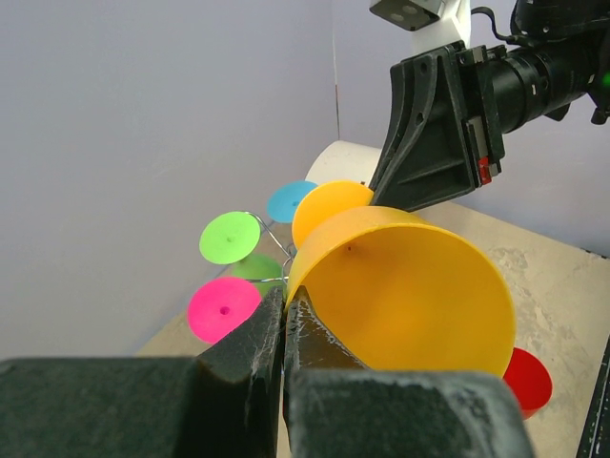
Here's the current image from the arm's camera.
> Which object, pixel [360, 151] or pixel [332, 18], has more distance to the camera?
pixel [332, 18]
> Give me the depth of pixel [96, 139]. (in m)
0.542
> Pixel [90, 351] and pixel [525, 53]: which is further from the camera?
pixel [90, 351]
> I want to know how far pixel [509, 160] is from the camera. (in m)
0.812
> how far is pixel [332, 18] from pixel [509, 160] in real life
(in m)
0.519
